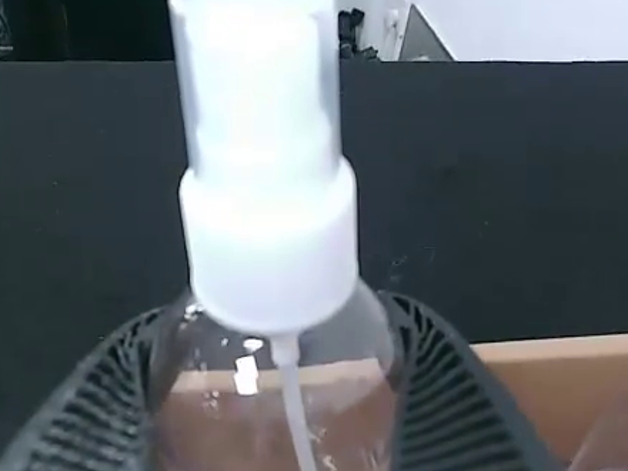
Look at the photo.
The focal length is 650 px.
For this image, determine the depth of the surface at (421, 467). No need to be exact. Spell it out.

three inches

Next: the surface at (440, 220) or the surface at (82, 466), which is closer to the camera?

the surface at (82, 466)

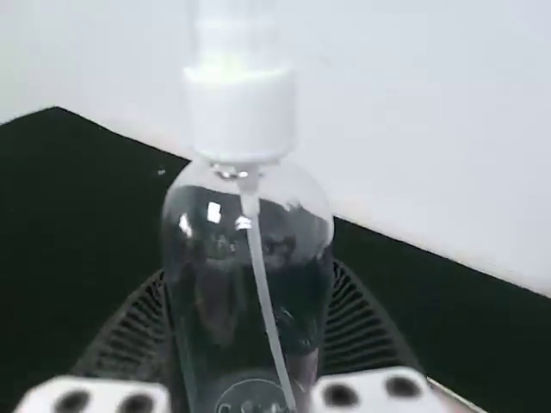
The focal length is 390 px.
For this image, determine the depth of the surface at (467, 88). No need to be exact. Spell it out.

nine inches

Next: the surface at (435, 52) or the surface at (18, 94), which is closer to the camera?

the surface at (435, 52)

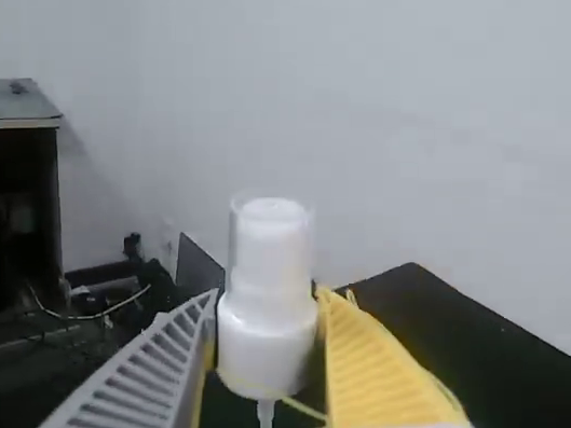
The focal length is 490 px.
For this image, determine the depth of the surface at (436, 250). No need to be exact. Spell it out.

twenty-nine inches

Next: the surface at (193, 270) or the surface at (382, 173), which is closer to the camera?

the surface at (382, 173)

